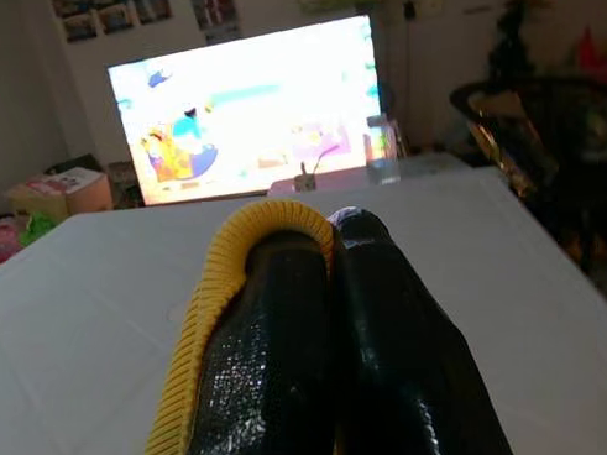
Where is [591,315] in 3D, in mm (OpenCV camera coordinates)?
(231, 71, 412)

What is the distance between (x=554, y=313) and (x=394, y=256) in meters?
0.40

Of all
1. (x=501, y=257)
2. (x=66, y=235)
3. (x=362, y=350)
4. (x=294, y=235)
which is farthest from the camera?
(x=66, y=235)

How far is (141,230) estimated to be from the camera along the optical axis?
0.82 metres

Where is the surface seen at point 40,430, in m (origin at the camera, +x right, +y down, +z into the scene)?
(-0.202, 0.156, 0.377)

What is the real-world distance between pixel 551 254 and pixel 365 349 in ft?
1.69

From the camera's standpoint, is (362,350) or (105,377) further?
(105,377)

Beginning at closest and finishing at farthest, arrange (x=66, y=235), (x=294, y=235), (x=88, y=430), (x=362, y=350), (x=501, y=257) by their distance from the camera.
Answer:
(x=362, y=350) < (x=294, y=235) < (x=88, y=430) < (x=501, y=257) < (x=66, y=235)

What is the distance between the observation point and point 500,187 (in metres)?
0.74

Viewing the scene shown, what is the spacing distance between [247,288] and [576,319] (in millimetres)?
411

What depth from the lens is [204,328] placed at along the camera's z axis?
7.1cm

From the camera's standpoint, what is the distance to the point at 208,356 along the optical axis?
6.4 cm

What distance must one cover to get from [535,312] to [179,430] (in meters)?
0.41

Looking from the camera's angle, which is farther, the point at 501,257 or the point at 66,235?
the point at 66,235

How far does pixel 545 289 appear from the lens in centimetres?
45.7

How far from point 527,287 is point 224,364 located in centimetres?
45.9

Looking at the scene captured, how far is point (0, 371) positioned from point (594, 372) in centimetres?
50.2

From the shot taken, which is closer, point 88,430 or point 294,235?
point 294,235

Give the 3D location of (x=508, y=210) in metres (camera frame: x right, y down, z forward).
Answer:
(0.259, -0.021, 0.644)

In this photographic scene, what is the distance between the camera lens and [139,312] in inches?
20.89

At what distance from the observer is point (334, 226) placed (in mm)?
92

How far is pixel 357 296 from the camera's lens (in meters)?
0.07

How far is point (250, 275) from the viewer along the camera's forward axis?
76 millimetres
